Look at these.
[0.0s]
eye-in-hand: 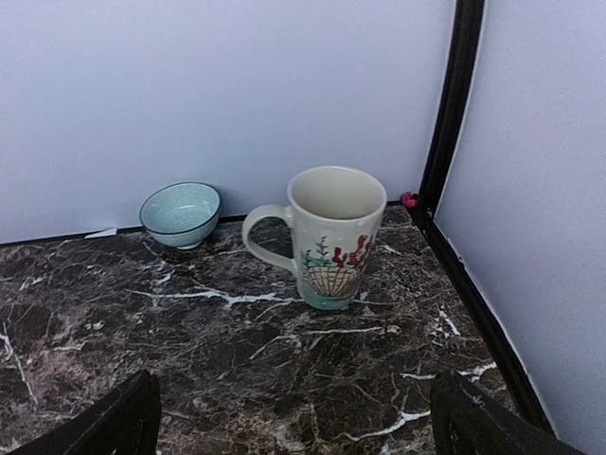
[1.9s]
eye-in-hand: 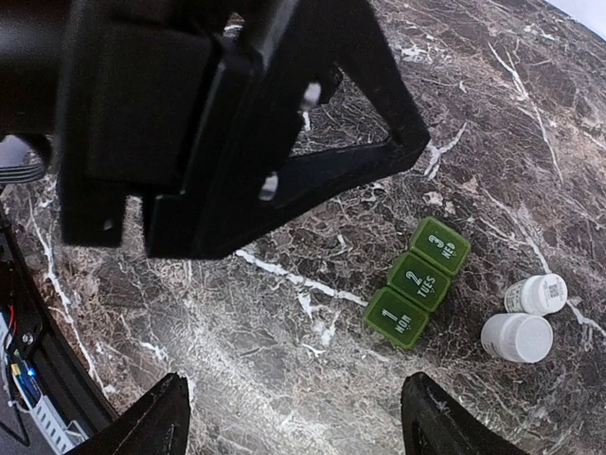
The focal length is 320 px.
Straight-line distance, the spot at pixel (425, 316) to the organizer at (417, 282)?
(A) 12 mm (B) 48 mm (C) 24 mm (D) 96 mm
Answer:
C
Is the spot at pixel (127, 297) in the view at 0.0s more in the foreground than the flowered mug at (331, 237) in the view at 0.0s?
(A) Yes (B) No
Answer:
B
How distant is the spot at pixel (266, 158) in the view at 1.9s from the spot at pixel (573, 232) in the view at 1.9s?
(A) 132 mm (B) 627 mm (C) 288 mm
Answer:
C
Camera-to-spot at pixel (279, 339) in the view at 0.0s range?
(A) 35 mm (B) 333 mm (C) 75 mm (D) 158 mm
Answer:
B
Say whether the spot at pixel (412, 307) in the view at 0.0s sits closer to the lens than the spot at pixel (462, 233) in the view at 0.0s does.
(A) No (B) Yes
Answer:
B
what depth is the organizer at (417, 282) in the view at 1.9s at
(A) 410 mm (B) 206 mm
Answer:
B
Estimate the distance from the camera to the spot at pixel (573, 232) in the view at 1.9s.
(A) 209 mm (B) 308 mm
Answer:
A
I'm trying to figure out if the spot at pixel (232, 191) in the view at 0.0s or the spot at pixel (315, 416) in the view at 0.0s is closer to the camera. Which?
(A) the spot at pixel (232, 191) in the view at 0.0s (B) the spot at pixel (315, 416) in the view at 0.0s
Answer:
B
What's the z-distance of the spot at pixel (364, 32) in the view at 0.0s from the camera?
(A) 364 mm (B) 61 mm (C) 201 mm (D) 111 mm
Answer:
A
